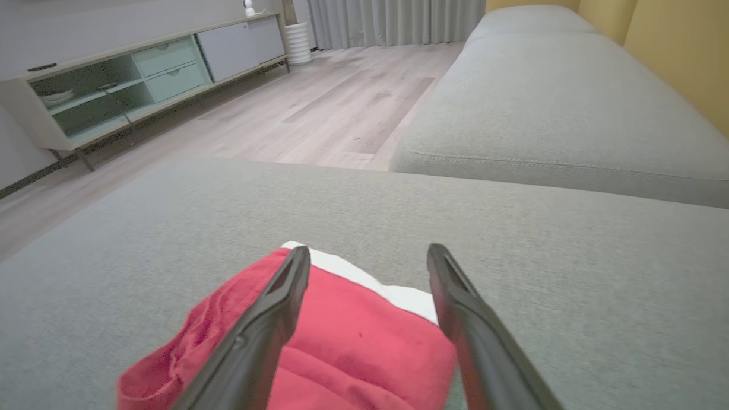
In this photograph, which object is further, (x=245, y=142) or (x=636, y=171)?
(x=245, y=142)

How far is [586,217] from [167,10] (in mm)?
2951

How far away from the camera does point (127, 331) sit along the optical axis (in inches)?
9.25

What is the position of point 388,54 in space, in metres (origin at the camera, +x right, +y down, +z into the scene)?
(0.244, -1.518, 3.091)

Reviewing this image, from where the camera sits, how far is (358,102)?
1.934m

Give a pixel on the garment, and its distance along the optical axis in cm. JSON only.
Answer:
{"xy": [352, 350], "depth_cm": 15.4}

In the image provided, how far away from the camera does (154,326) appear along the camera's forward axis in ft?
0.767

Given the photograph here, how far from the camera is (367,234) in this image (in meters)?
0.289

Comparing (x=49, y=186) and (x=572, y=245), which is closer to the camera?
(x=572, y=245)

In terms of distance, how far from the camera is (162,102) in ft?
6.233

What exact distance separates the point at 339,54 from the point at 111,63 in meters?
2.277

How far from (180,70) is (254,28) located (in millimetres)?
827

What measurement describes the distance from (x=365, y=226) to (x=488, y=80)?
61.3cm

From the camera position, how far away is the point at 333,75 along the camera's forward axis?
2652 millimetres

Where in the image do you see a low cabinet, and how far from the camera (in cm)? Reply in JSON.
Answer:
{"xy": [132, 76], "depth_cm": 176.0}

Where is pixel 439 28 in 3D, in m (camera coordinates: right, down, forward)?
(0.801, -1.884, 3.256)

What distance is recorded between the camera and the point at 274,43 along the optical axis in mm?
2747

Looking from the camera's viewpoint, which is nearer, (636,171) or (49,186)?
(636,171)

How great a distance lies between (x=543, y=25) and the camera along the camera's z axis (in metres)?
1.294
